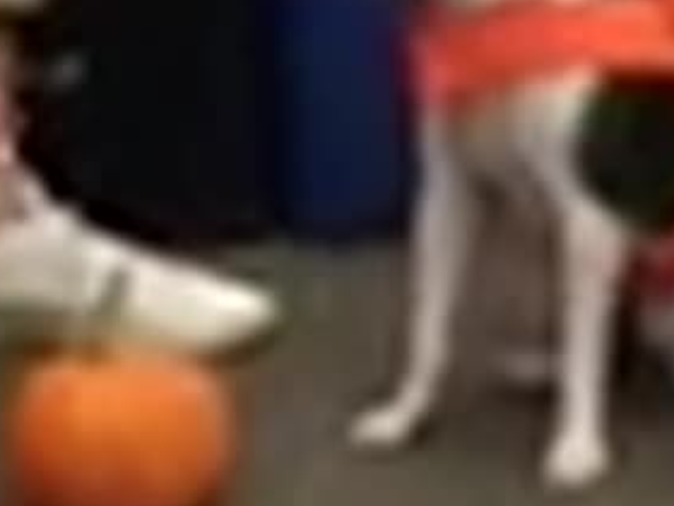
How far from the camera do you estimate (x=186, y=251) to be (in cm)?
232

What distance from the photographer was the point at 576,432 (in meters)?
1.89

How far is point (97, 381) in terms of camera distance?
1728mm

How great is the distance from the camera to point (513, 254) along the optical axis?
199cm

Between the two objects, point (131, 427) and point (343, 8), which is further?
point (343, 8)

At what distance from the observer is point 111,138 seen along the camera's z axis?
91.2 inches

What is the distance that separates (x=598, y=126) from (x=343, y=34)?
497 mm

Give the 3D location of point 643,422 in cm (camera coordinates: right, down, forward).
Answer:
(17, 10, 197)

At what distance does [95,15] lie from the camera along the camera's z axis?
232 centimetres

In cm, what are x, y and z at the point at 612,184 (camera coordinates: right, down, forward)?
(15, -4, 187)

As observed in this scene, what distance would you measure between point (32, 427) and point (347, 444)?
24 centimetres

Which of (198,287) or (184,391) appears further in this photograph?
(198,287)

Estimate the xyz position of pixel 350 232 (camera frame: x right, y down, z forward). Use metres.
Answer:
(0.01, -0.01, 2.34)

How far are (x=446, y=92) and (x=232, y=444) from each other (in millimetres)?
221

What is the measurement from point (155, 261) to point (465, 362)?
220 millimetres

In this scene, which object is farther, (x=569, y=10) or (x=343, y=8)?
(x=343, y=8)

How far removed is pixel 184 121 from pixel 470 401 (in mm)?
395

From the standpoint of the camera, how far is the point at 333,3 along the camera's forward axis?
231cm

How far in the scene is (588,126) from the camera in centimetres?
185

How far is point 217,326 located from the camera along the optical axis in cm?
209

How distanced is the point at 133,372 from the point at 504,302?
35cm
